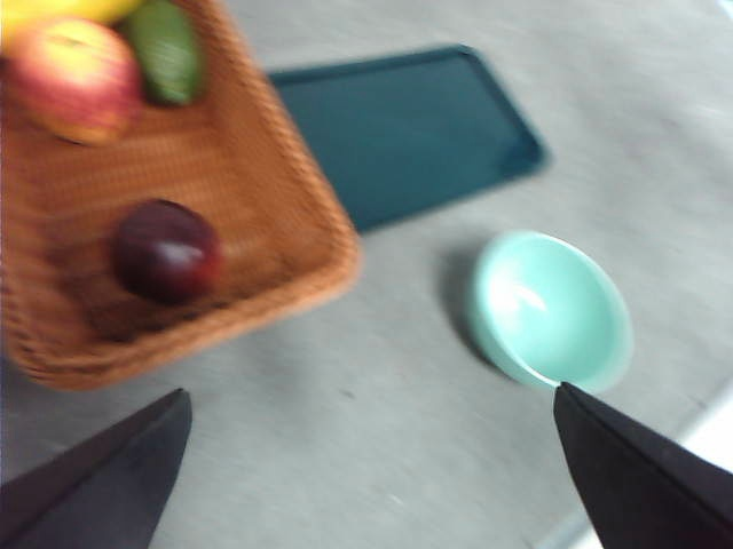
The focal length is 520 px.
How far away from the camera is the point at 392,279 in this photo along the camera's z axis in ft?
1.35

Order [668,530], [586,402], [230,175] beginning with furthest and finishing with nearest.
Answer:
[230,175] > [586,402] > [668,530]

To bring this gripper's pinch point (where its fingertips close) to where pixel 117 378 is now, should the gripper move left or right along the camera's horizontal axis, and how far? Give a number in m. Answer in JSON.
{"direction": "left", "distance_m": 0.130}

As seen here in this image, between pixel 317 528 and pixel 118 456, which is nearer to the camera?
pixel 118 456

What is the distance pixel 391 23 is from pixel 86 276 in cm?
39.3

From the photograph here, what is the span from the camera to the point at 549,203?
0.51 m

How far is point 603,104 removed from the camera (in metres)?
0.61

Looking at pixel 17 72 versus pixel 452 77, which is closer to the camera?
pixel 17 72

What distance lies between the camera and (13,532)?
0.231 feet

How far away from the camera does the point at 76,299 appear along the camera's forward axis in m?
0.32

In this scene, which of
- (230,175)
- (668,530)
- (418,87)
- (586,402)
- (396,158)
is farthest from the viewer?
(418,87)

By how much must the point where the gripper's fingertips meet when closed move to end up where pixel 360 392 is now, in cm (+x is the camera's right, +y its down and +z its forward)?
(-1.1, 5.3, 23.9)

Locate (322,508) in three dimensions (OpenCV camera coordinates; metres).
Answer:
(-0.033, 0.144, 0.322)

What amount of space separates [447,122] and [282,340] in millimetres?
275

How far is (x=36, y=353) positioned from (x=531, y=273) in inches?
13.85

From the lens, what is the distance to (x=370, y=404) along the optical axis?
0.36 m

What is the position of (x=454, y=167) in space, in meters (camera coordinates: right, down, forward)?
(0.073, -0.100, 0.481)

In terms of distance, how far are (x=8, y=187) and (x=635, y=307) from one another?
50.0 cm

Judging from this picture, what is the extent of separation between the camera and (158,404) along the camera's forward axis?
0.365 feet

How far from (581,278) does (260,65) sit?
0.33 metres

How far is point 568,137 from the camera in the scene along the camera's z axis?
1.837 feet

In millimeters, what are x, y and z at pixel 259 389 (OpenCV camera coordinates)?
(-76, 75, 340)

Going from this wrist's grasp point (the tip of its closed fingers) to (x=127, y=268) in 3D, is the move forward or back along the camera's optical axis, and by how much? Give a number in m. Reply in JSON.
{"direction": "forward", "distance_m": 0.167}

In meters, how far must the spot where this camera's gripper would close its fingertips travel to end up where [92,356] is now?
0.20

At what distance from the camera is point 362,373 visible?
1.209ft

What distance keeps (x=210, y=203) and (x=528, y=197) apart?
29.6cm

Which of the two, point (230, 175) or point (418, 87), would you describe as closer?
point (230, 175)
